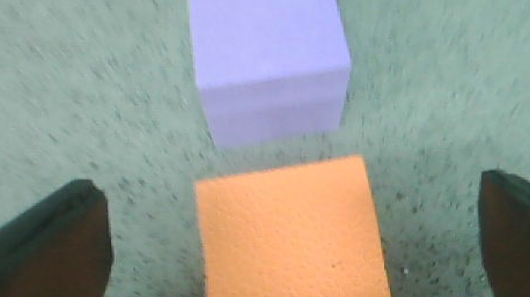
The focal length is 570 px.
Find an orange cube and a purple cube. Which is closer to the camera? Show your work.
Orange cube: at (293, 279), depth ≈ 18.0 cm
Purple cube: at (266, 45), depth ≈ 22.2 cm
Comparison: 18.0 < 22.2
Answer: orange cube
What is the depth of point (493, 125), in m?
0.27
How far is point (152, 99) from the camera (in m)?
0.28
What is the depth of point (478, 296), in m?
0.24
